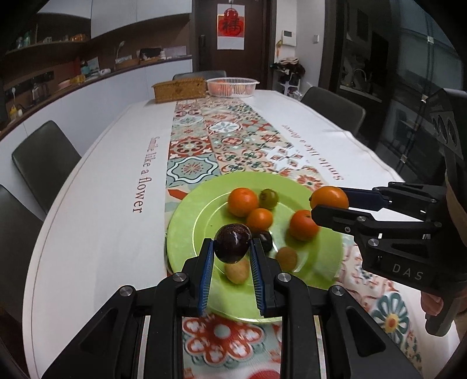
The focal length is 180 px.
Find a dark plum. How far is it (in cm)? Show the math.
Pixel: (232, 238)
Edges: (226, 262), (236, 223)
Span in pixels = √((236 − 226)² + (262 − 223)²) = 40 px
True span ≈ 2.7 cm
Distance from the camera = focal length × true span / span in pixels = 180 × 2.7 / 40 = 12.2 cm
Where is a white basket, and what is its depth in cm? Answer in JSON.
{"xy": [222, 87], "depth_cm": 73.7}
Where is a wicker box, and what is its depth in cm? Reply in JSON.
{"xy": [187, 88], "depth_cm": 71.8}
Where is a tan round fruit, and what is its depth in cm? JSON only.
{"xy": [286, 255], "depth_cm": 17.5}
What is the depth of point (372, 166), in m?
0.373
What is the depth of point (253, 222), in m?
0.208
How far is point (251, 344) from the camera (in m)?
0.131
